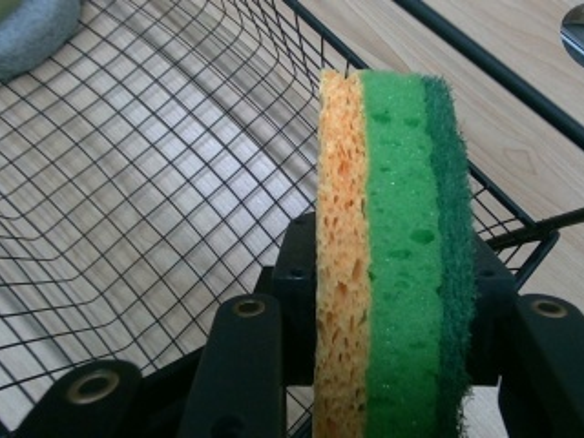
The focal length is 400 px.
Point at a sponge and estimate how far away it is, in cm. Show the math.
Location: (395, 287)
Edge pixels: (319, 253), (472, 256)
Apparent size = √((472 - 319)² + (256 - 253)²) = 153 px
True size ≈ 2.6 cm
Depth = focal length · true size / apparent size = 400 · 2.6 / 153 = 6.8 cm
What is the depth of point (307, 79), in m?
0.215
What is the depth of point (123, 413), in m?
0.052
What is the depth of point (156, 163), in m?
0.200
